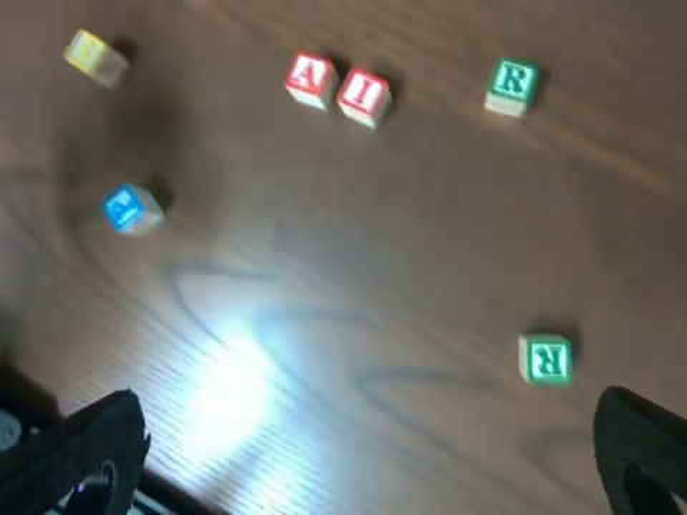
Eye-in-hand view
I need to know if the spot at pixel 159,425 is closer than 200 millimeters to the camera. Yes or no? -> no
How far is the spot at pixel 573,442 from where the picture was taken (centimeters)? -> ~34.1 centimeters
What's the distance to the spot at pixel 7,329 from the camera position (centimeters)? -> ~44.4 centimeters
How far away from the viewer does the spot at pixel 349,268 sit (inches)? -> ~15.0 inches
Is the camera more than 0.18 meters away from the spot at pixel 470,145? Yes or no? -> yes
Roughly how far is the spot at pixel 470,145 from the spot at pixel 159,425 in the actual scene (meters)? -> ~0.354 meters
